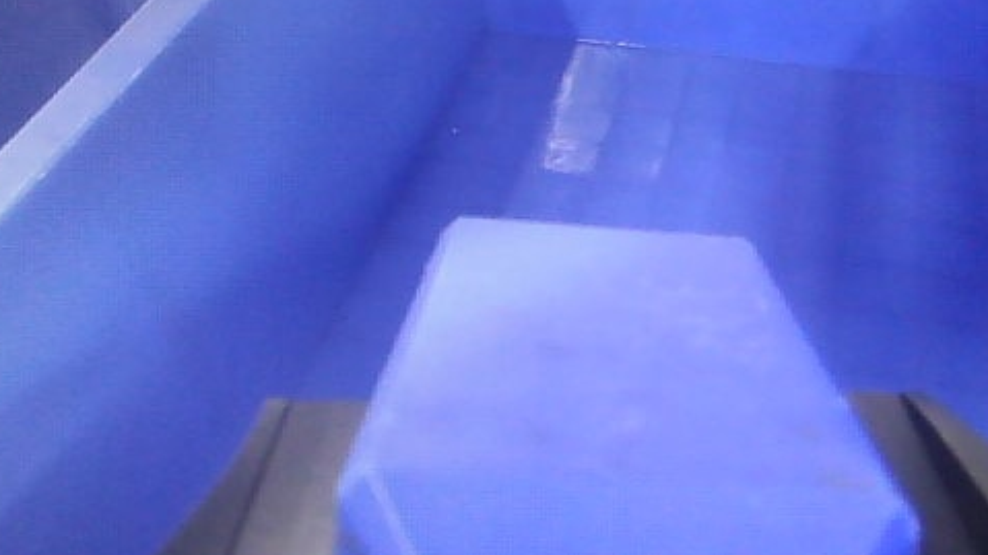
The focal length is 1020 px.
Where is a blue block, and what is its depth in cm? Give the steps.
Location: (617, 496)
Endpoints: (347, 468), (881, 468)
Span in pixels = 881 − 347 = 534 px
True span ≈ 3.8 cm
Distance from the camera = focal length × true span ÷ span in pixels = 1020 × 3.8 ÷ 534 = 7.3 cm
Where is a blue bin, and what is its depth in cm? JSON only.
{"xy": [900, 21], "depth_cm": 54.8}
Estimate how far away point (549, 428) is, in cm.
7.8
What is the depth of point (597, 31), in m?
0.593
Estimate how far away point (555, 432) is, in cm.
7.7
